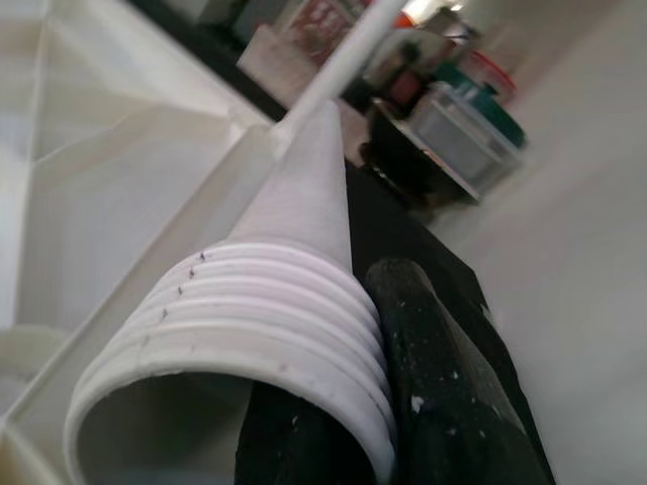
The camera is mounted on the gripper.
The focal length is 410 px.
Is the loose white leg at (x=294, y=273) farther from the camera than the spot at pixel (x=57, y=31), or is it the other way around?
The spot at pixel (x=57, y=31).
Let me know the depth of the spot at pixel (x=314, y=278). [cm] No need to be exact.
7 cm.
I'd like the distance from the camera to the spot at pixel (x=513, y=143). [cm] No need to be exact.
98 cm.
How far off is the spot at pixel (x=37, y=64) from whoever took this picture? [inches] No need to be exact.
11 in.
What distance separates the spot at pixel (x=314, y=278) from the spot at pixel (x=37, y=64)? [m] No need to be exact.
0.30 m.
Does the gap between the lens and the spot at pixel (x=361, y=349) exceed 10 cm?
No.
